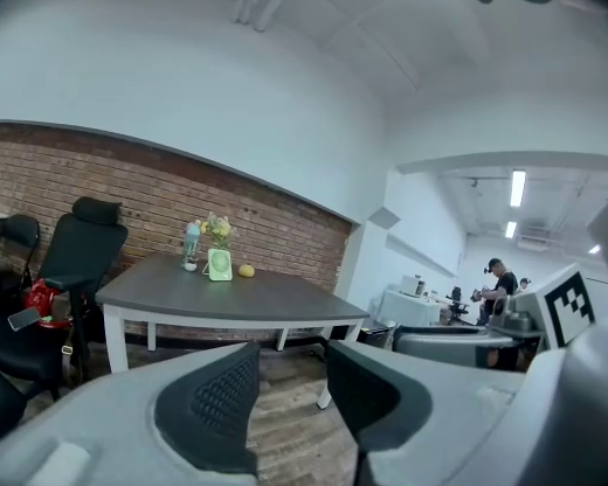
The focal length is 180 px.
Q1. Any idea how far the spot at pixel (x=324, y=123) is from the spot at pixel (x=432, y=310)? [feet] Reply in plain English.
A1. Approximately 8 feet.

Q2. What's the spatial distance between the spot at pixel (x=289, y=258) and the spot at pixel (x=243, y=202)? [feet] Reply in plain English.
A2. roughly 2 feet

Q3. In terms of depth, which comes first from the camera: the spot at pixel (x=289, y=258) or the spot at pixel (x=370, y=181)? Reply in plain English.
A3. The spot at pixel (x=289, y=258), it seems.

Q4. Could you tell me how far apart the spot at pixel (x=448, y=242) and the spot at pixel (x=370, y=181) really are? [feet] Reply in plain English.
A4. It comes to 11 feet.

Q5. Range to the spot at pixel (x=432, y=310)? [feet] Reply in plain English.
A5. Depth: 6 feet.

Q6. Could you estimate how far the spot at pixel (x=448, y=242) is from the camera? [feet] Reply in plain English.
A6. That's 12 feet.

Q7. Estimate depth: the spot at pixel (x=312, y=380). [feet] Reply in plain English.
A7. Depth: 4 feet.

